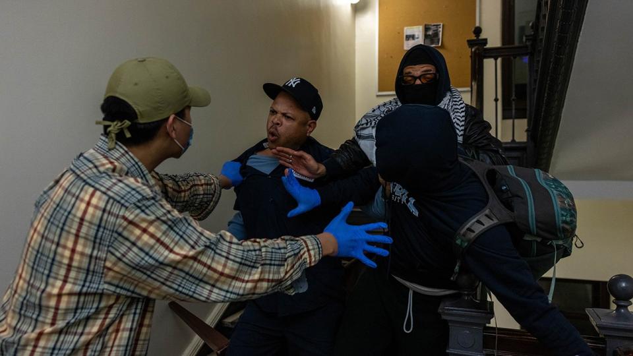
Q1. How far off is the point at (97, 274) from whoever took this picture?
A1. 1.50 meters

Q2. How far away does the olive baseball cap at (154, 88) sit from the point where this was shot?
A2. 1.63 meters

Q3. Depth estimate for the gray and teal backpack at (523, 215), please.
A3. 1.66 meters

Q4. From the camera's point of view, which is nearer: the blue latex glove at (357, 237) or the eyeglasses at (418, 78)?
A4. the blue latex glove

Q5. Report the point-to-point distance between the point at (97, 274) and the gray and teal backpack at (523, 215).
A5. 1.08 meters

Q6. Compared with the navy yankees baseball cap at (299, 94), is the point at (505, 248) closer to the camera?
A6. yes

